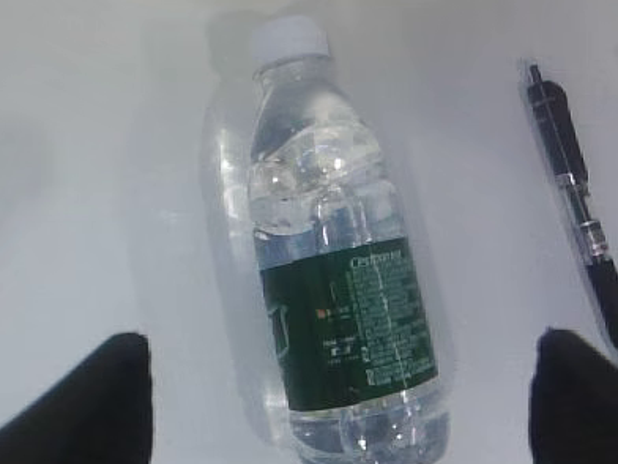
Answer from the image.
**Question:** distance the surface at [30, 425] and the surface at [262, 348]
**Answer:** Approx. 0.238 m

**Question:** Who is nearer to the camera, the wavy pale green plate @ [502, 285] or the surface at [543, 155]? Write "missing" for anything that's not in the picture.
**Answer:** missing

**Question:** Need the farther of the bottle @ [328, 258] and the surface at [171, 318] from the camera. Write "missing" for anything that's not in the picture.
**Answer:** The surface at [171, 318]

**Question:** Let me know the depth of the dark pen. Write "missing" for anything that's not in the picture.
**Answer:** Approx. 0.343 m

